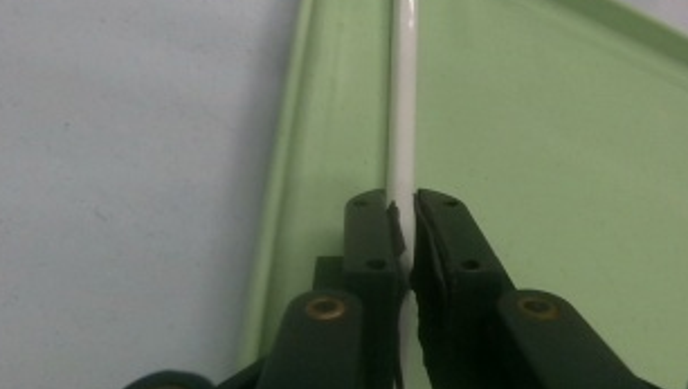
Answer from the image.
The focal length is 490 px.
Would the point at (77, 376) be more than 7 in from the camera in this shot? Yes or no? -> No
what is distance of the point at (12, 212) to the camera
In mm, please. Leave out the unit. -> 94
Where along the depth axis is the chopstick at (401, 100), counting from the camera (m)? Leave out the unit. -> 0.139
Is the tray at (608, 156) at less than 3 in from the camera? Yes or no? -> No
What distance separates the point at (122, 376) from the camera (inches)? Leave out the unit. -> 3.5
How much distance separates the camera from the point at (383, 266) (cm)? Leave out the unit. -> 7.8
